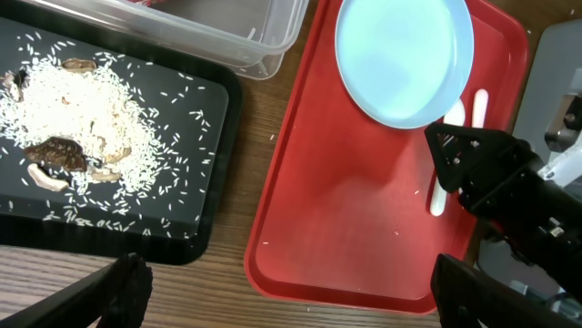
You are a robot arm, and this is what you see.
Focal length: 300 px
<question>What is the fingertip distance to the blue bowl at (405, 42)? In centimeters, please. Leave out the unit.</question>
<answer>33.7</answer>
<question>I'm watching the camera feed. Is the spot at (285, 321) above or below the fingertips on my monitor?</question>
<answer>below</answer>
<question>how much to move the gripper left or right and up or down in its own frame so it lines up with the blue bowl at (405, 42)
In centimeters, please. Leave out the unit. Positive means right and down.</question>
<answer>13.4, -4.9</answer>
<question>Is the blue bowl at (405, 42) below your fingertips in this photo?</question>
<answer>no</answer>
